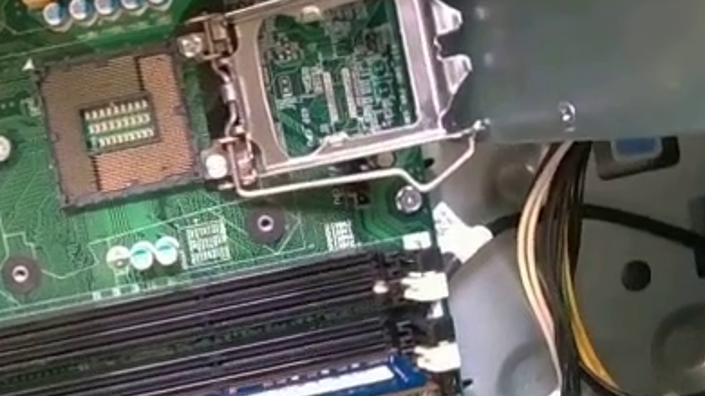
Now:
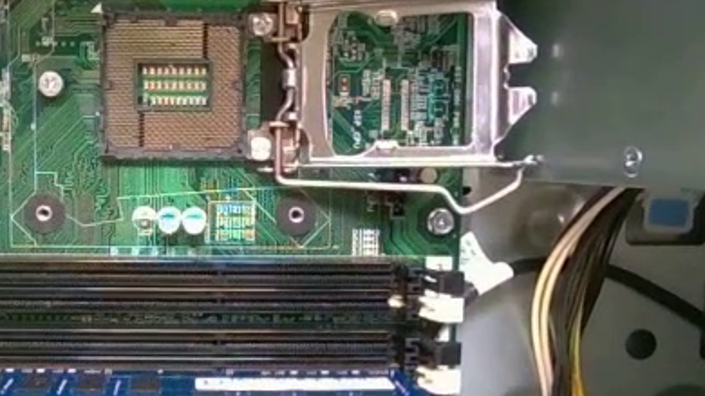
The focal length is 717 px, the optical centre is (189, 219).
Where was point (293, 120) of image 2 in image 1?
[241, 132]
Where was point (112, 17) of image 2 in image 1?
[44, 70]
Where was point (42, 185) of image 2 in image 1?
[13, 247]
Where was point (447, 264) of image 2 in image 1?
[425, 240]
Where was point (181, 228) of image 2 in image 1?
[155, 261]
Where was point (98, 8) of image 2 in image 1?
[29, 64]
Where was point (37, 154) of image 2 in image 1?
[1, 218]
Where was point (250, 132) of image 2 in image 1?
[203, 153]
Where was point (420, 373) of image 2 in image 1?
[418, 353]
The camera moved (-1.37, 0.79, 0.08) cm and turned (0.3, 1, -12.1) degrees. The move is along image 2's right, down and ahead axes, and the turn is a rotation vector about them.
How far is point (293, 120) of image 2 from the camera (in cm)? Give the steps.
In image 1: (241, 132)
Lens distortion: small
With the camera's turn undone = (241, 132) rotated by (-0.3, -1, 12.1) degrees = (245, 147)
Disparity in x = 245 - 293 = -48 px
Pixels from centre = 245 - 189 = 56 px
Depth = (focal length * move right - pixels from centre * move ahead) / disparity = (717 * (-1.37) - 56 * 0.08) / (-48) = (-982.29 - 4.48) / (-48) = -986.77 / (-48) = 20.6 cm
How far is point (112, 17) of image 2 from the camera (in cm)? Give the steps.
In image 1: (44, 70)
Lens distortion: small
With the camera's turn undone = (44, 70) rotated by (-0.3, -1, 12.1) degrees = (65, 45)
Disparity in x = 65 - 112 = -47 px
Pixels from centre = 65 - 189 = -124 px
Depth = (focal length * move right - pixels from centre * move ahead) / disparity = (717 * (-1.37) - (-124) * 0.08) / (-47) = (-982.29 - (-9.92)) / (-47) = -972.37 / (-47) = 20.7 cm
